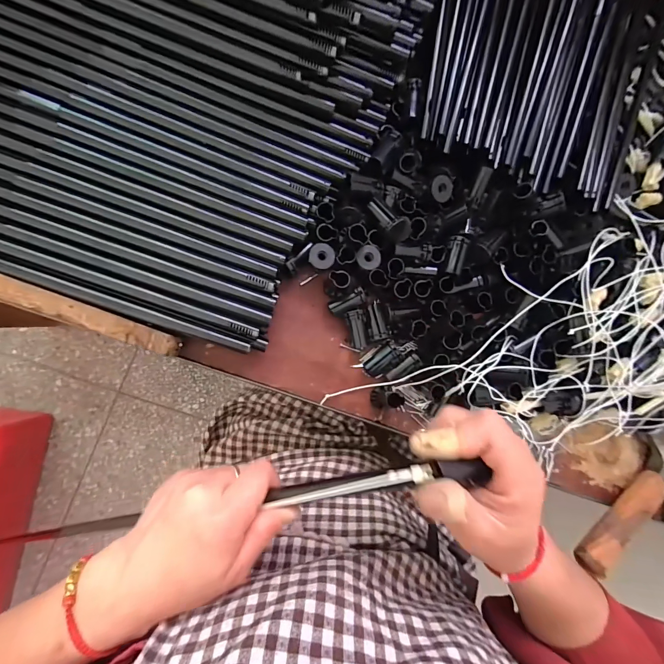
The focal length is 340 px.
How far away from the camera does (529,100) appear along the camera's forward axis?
0.31m

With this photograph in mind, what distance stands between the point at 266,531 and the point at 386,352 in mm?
171

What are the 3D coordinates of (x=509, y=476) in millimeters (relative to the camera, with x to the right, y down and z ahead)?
(91, 74, 172)

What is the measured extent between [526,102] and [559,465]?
361mm

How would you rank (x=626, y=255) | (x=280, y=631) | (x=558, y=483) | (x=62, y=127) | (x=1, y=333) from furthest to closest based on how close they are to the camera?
(x=1, y=333) → (x=558, y=483) → (x=626, y=255) → (x=62, y=127) → (x=280, y=631)

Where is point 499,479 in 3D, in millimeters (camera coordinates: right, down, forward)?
(87, 77, 175)

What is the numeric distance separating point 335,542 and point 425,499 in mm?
170

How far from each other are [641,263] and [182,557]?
44.8cm

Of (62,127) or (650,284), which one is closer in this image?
(62,127)

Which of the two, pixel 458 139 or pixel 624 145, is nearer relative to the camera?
pixel 458 139

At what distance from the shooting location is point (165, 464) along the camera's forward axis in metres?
0.95

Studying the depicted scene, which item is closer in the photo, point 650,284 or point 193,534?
point 193,534

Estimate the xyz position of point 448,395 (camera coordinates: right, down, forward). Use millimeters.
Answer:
(110, 60, 318)

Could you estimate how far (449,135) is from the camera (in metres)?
0.29

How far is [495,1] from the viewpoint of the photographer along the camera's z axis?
0.991ft

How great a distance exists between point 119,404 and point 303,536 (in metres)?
0.87

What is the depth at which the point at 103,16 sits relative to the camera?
0.853 ft

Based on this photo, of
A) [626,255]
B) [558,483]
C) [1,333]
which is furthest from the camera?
[1,333]

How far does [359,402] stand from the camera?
0.33m

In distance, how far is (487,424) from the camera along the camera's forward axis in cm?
17.3

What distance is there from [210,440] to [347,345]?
233mm

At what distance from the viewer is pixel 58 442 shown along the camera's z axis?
3.045 feet

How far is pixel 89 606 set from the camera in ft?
0.65
